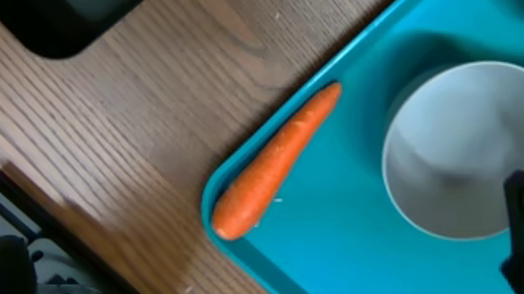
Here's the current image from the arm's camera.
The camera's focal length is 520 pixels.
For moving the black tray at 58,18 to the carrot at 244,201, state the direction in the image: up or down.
down
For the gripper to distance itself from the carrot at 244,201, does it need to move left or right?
right
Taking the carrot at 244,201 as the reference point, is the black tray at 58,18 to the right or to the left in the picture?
left
